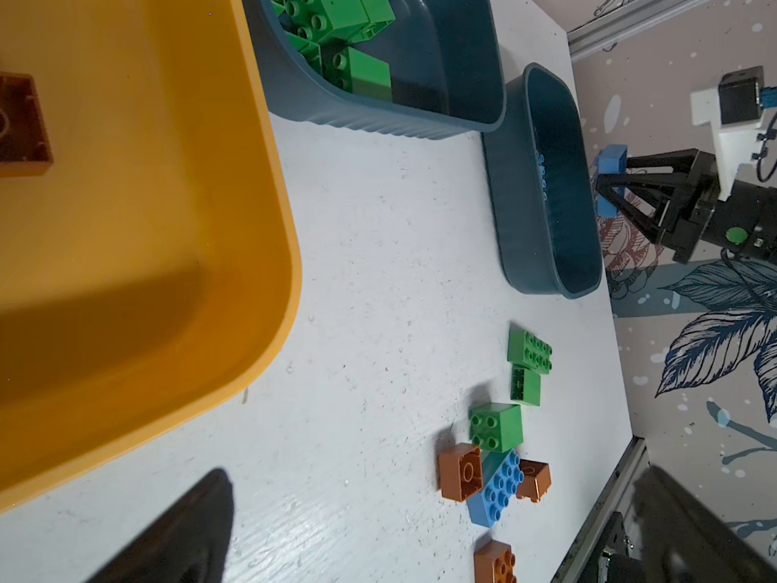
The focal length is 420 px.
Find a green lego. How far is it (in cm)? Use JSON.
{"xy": [494, 418], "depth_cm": 36.4}
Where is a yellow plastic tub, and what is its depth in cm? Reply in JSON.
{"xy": [57, 321], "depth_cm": 16.8}
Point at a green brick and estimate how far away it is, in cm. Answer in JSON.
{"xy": [531, 352], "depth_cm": 44.5}
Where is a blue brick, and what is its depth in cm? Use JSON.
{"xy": [503, 464], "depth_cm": 37.6}
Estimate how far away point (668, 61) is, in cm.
72.3
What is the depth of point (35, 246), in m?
0.166
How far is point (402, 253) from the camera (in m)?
0.340
